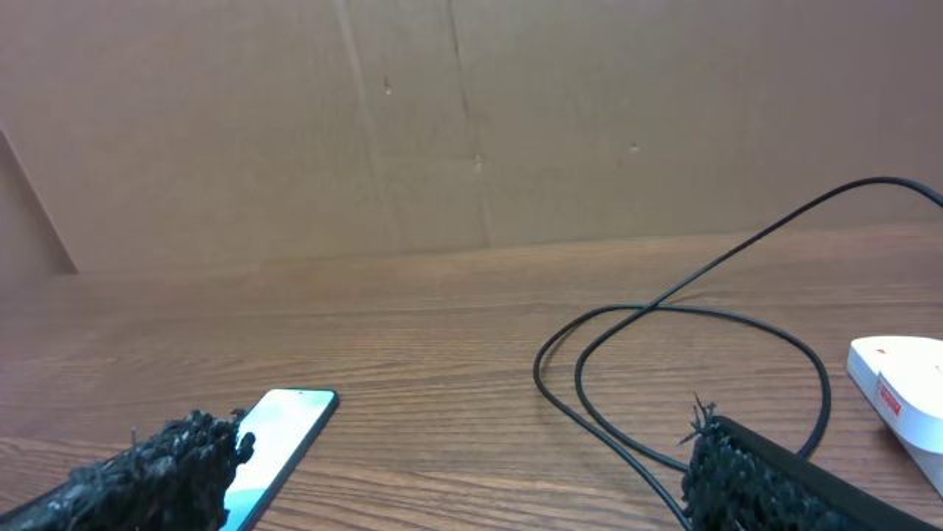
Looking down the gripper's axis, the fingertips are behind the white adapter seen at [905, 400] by 12.8 centimeters.
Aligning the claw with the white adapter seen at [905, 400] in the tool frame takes 23.1 centimeters right and 9.9 centimeters down.
